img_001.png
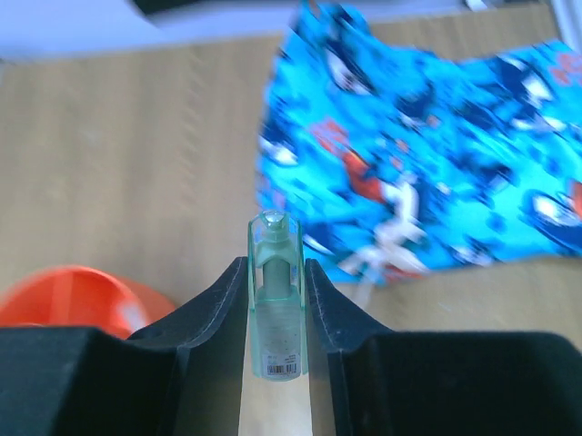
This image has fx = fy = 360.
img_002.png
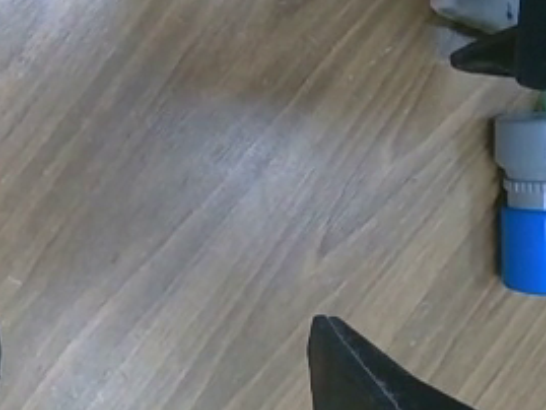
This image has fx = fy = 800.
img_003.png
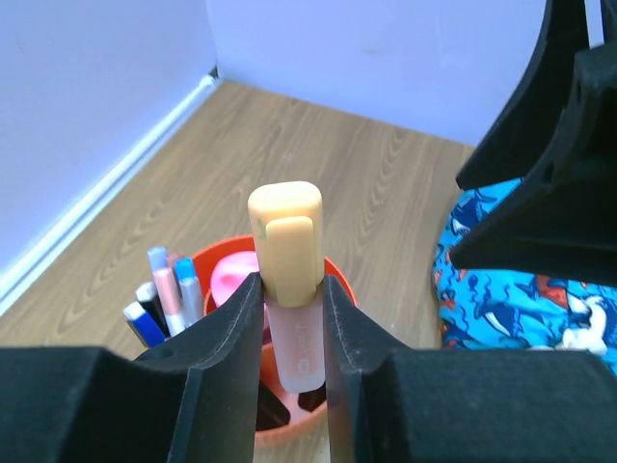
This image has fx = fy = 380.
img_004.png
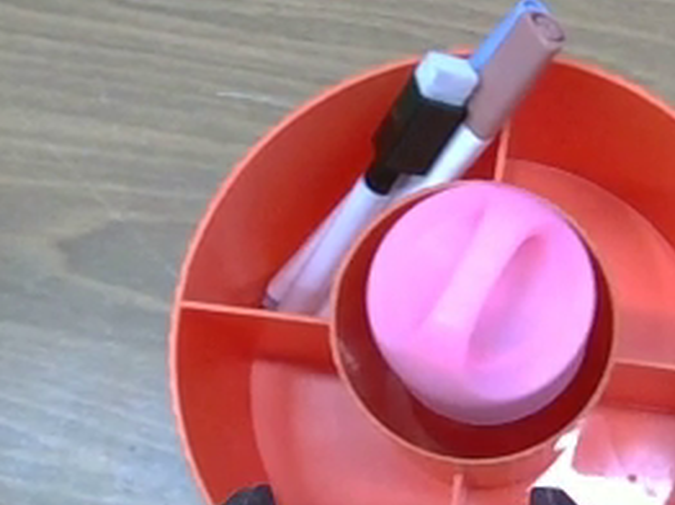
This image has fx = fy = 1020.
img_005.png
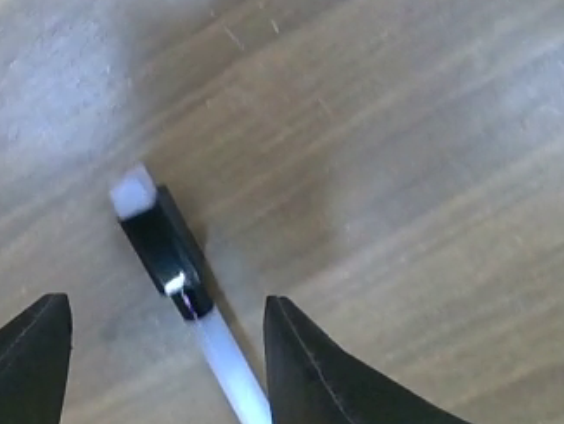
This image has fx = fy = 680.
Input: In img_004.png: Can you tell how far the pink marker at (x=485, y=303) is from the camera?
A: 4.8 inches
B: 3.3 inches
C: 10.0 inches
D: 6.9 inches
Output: D
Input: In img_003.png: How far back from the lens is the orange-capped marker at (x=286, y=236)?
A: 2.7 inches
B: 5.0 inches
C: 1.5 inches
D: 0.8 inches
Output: B
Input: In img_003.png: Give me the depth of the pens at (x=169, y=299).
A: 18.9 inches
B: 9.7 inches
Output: B
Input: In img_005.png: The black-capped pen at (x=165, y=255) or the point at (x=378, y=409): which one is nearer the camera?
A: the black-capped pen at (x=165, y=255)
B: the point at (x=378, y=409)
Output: B
